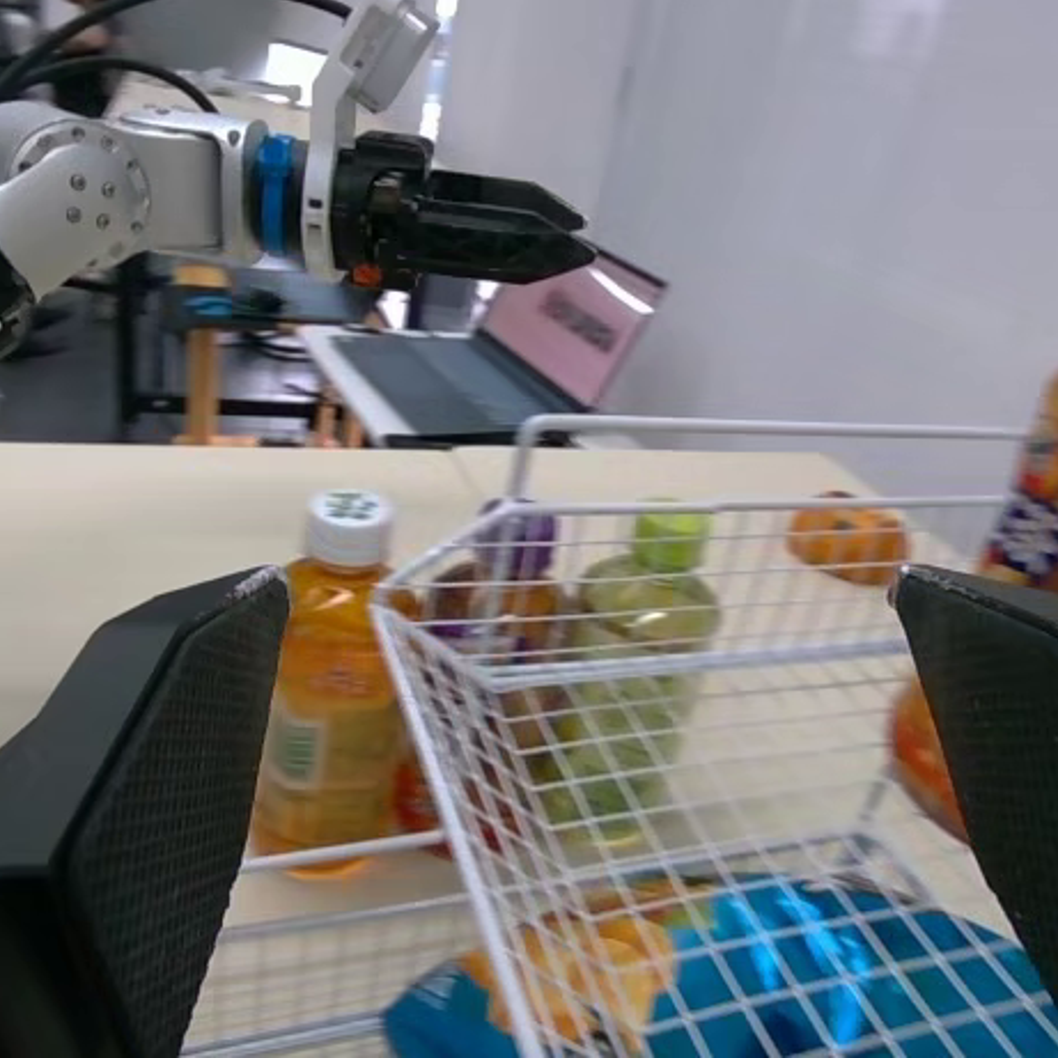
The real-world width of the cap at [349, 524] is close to 3 cm.
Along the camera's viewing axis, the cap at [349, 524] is 30 cm out.
